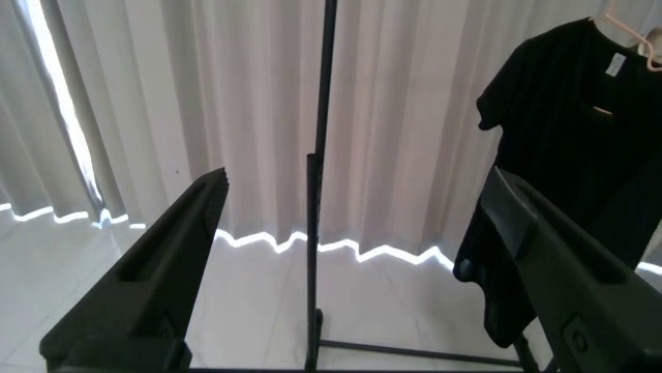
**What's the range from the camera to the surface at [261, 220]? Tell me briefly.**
Measured from the camera, the surface at [261, 220] is 1.541 meters away.

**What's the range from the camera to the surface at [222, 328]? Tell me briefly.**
Measured from the camera, the surface at [222, 328] is 1.167 meters away.

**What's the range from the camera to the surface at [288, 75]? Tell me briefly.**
Measured from the camera, the surface at [288, 75] is 1.204 meters away.

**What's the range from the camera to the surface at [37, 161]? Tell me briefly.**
Measured from the camera, the surface at [37, 161] is 1.430 meters away.

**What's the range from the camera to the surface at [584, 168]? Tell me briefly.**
Measured from the camera, the surface at [584, 168] is 0.624 meters away.

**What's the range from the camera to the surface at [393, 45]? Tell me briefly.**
Measured from the camera, the surface at [393, 45] is 1.091 meters away.

